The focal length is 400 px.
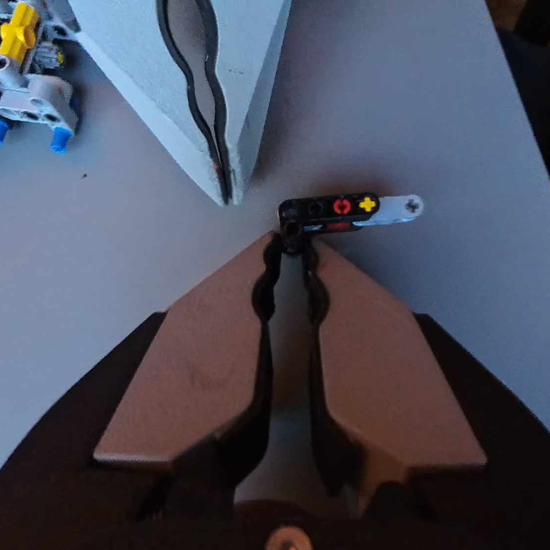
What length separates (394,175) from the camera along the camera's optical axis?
161 millimetres

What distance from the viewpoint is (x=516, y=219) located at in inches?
6.11

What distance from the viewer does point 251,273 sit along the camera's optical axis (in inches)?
4.31

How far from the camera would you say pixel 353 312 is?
0.095 metres

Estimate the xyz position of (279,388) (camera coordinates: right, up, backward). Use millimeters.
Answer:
(2, -41, -143)

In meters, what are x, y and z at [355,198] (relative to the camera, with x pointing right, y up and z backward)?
(0.026, 0.024, -0.123)

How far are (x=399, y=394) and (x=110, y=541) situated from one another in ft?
0.168

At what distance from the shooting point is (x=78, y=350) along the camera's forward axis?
0.148m

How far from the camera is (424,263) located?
0.499ft

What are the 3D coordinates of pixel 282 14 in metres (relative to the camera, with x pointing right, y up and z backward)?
(0.003, 0.074, -0.113)

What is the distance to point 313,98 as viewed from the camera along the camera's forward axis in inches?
6.70

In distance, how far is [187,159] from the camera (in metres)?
0.132

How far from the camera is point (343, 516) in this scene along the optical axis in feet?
0.434
